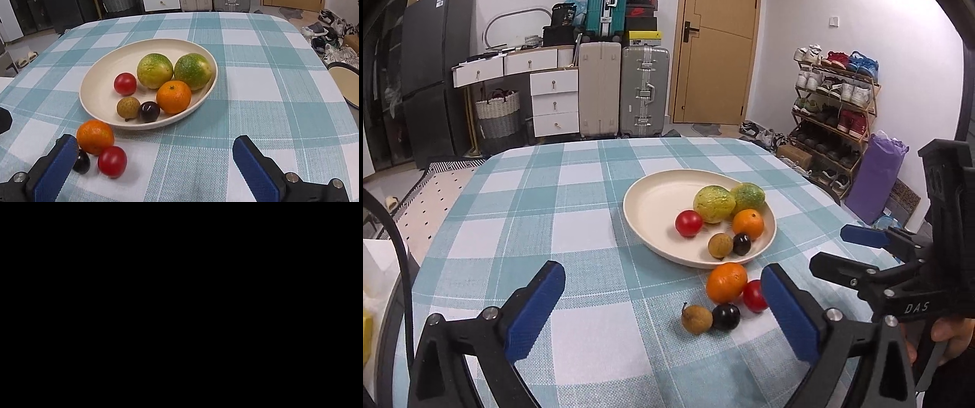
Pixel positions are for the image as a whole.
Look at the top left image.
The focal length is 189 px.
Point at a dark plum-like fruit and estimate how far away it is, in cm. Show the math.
Pixel: (149, 111)
Opposite edges: (139, 111), (160, 111)
Apparent size = 160 - 139 = 21 px
True size ≈ 2.5 cm
Depth = focal length × true size / apparent size = 189 × 2.5 / 21 = 22.5 cm
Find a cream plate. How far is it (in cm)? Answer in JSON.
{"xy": [98, 85], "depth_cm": 29.8}
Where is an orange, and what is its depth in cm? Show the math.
Pixel: (173, 96)
Opposite edges: (161, 109), (187, 85)
Apparent size = √((187 - 161)² + (109 - 85)²) = 35 px
True size ≈ 4.2 cm
Depth = focal length × true size / apparent size = 189 × 4.2 / 35 = 22.7 cm
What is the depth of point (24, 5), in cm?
234.1
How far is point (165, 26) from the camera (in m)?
0.474
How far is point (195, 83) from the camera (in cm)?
23.3
